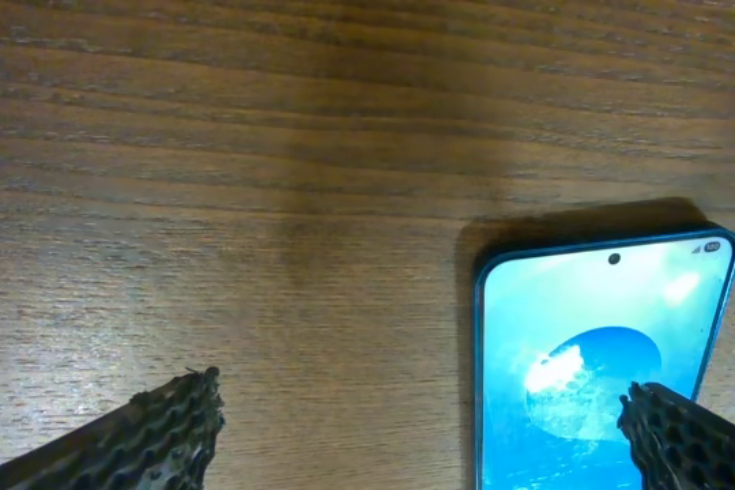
My fingers need to get to the phone at (600, 312). Left or right, up or down, forward or back, by how much each in meters? Reply in plain English.
The move that takes the tool tip to the phone at (600, 312), in its own frame, is 0.049 m to the right, 0.000 m up and 0.033 m forward.
